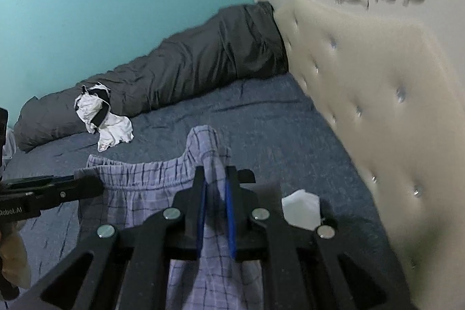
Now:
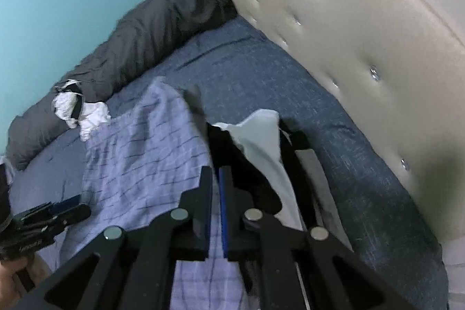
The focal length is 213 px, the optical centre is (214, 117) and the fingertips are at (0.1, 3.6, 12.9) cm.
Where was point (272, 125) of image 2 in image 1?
[315, 212]
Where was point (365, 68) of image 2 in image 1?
[410, 183]
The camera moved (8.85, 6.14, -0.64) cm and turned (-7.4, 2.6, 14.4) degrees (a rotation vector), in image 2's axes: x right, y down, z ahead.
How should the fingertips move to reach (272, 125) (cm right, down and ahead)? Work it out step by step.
In image 1: (315, 212)
Lens distortion: too large to triangulate
Depth ≈ 32.1 cm
Right of the camera ≈ 9.1 cm
Down from the camera ≈ 1.2 cm
Offset = (right, down, depth) - fingertips = (9.1, 1.2, 32.1) - (0.1, 3.6, 12.9) = (9.0, -2.4, 19.2) cm
Between the fingers? no
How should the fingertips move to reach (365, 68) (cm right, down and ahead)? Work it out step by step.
In image 1: (410, 183)
Lens distortion: too large to triangulate
Depth ≈ 21.8 cm
Right of the camera ≈ 19.6 cm
Down from the camera ≈ -6.4 cm
Offset = (right, down, depth) - fingertips = (19.6, -6.4, 21.8) - (0.1, 3.6, 12.9) = (19.5, -10.0, 8.9) cm
Between the fingers? no
